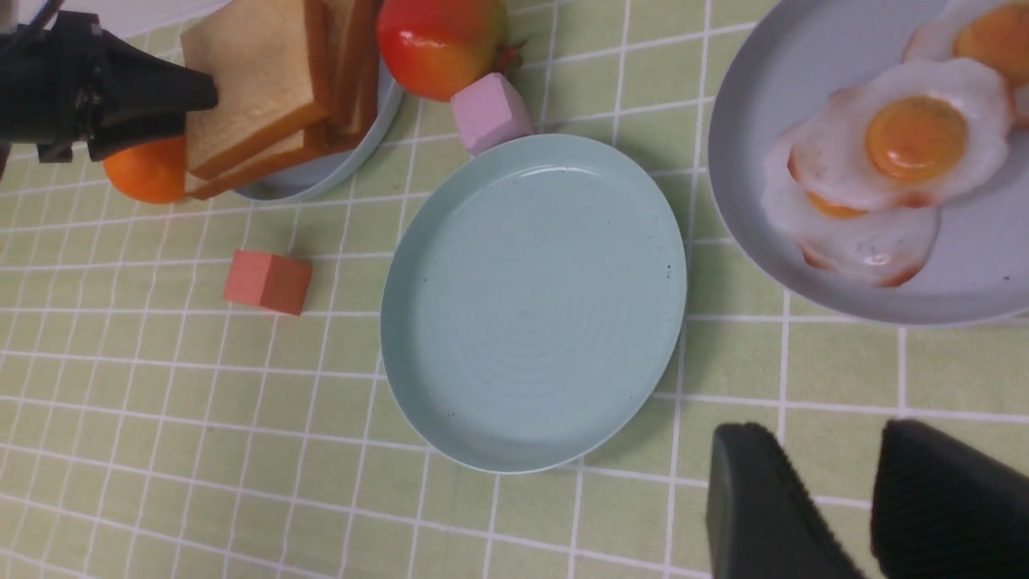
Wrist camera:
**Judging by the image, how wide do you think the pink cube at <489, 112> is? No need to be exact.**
0.04 metres

